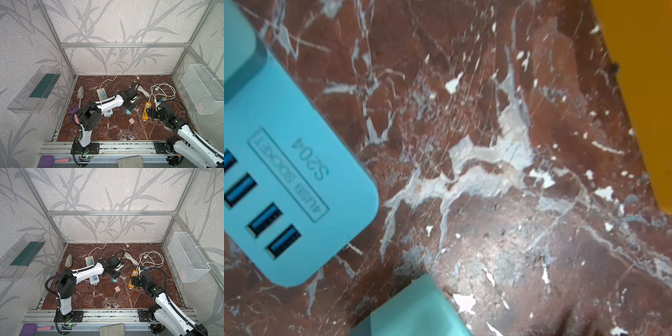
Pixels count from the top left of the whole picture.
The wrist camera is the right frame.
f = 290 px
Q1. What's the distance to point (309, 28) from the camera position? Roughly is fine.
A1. Approximately 5 inches.

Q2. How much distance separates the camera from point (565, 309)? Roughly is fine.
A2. Somewhere near 6 inches.

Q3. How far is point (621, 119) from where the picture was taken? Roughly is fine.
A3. About 6 inches from the camera.

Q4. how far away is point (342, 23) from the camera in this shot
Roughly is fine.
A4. 5 inches from the camera.

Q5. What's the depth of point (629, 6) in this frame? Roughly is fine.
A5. Its depth is about 5 inches.

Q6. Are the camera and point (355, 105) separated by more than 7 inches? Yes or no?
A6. No.

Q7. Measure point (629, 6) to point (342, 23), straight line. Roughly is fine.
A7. Close to 4 inches.

